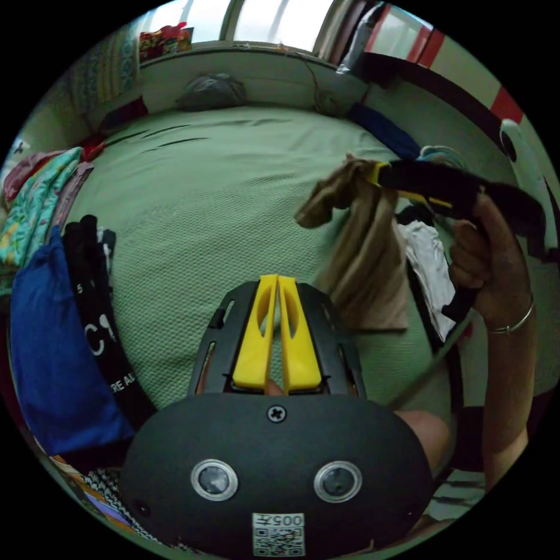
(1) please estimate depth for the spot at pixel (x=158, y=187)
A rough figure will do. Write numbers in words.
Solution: eleven inches
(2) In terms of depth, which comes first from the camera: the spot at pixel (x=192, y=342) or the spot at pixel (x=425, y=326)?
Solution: the spot at pixel (x=192, y=342)
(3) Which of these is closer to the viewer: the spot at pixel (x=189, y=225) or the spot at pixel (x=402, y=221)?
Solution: the spot at pixel (x=189, y=225)
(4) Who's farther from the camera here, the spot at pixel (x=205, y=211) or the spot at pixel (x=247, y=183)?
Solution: the spot at pixel (x=247, y=183)
